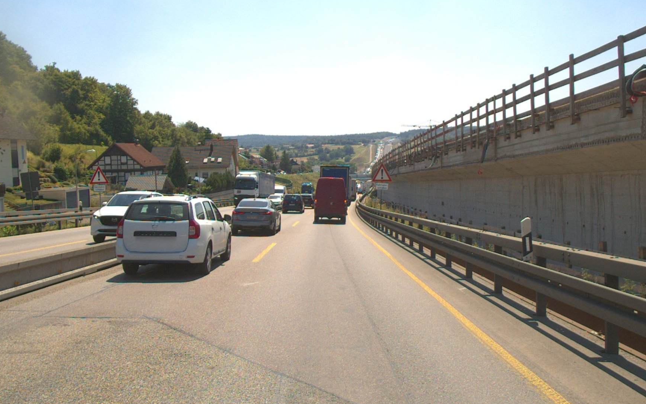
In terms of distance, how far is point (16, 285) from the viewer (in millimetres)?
9128

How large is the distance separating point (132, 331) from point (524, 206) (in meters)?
18.5

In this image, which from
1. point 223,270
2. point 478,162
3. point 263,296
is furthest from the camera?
point 478,162

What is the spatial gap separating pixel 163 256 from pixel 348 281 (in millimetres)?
3347

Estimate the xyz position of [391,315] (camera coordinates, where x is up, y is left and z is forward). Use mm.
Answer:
(-1431, -909, 7973)

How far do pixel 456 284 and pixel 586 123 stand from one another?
6713 millimetres

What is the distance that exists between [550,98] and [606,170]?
239cm

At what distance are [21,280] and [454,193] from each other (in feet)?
91.5

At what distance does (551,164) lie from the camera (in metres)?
18.7

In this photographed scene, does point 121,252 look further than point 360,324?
Yes

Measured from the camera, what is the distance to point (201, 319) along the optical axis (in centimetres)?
750

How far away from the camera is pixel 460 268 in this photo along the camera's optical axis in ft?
45.3

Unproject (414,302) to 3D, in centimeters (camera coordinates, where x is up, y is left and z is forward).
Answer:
(-142, -136, 891)

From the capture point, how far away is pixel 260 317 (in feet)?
25.5

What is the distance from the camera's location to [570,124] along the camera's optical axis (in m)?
16.0

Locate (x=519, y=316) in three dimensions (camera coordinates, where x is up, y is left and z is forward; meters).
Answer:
(-1.44, -2.61, 7.96)

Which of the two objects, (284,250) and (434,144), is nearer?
(284,250)

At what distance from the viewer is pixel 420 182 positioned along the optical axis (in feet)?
152

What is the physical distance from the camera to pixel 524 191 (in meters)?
22.4

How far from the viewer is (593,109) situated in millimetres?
14439

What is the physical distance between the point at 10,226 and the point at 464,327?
22.0m

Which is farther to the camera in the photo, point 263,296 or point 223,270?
point 223,270

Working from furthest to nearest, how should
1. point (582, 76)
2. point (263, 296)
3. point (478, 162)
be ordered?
point (478, 162), point (582, 76), point (263, 296)
